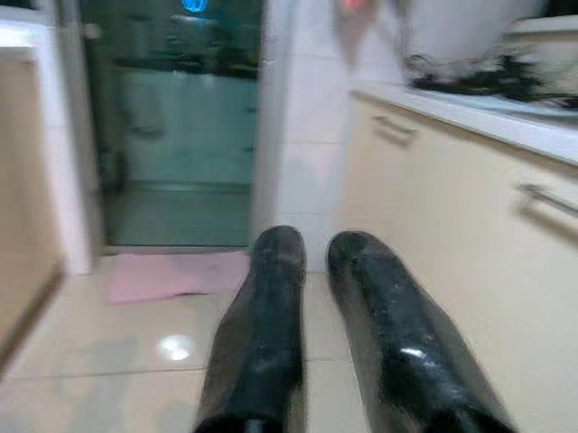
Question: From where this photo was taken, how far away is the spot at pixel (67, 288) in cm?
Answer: 122.1 centimeters

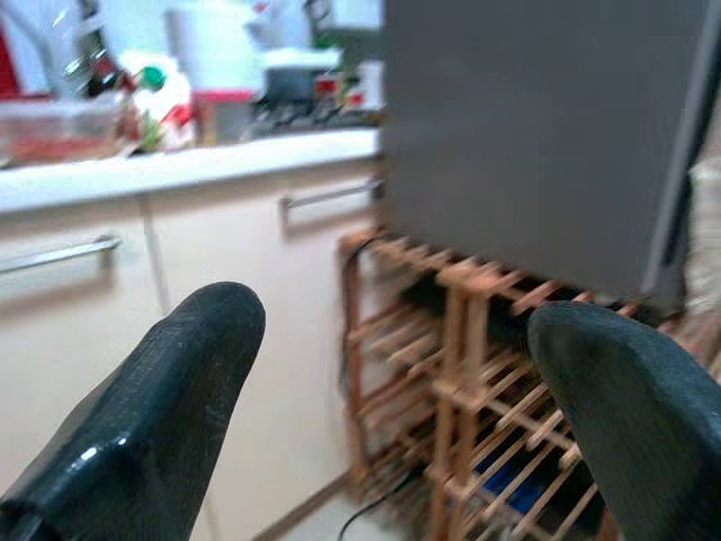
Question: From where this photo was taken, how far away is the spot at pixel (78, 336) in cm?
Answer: 52.2 centimeters

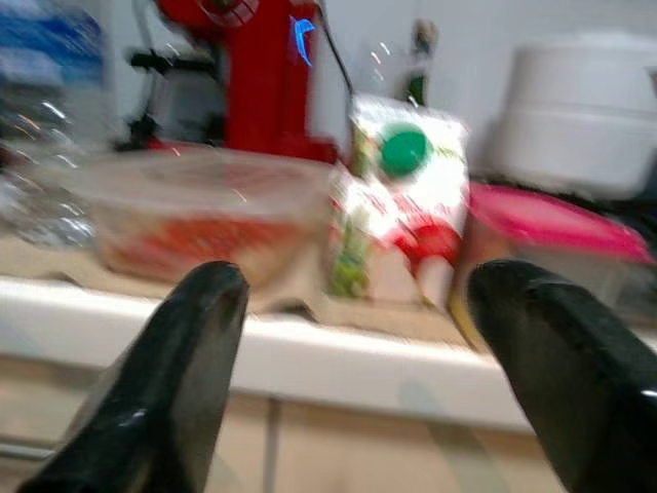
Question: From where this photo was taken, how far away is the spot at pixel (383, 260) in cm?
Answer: 20.0 centimeters

